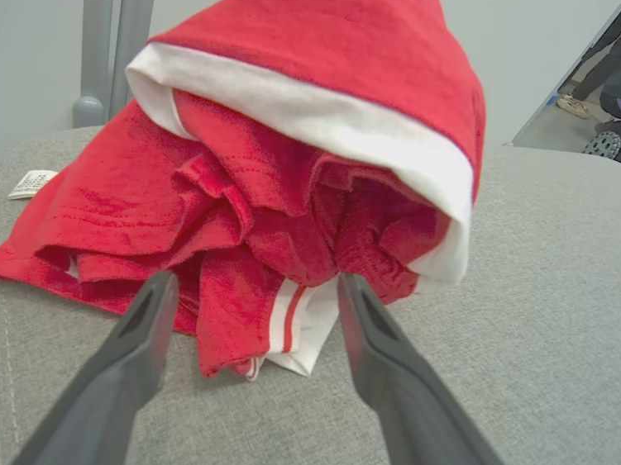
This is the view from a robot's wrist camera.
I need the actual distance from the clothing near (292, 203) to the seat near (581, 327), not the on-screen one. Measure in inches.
9.8 in
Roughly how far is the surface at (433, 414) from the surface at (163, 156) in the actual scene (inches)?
5.7 in
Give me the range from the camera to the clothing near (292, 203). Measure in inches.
5.6 in
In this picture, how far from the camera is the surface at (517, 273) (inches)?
12.3 in
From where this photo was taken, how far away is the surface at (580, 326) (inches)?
11.5 in
